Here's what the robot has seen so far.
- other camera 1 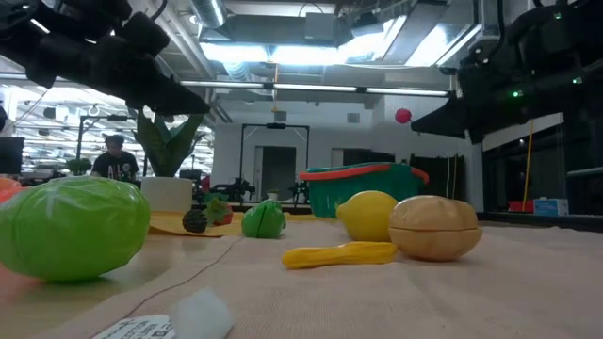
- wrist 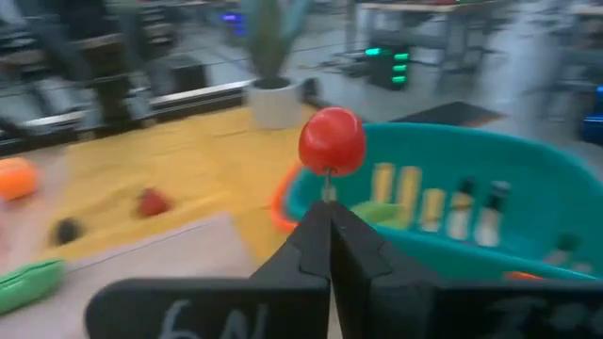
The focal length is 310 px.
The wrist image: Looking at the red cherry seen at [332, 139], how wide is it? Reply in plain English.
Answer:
2.4 cm, roughly.
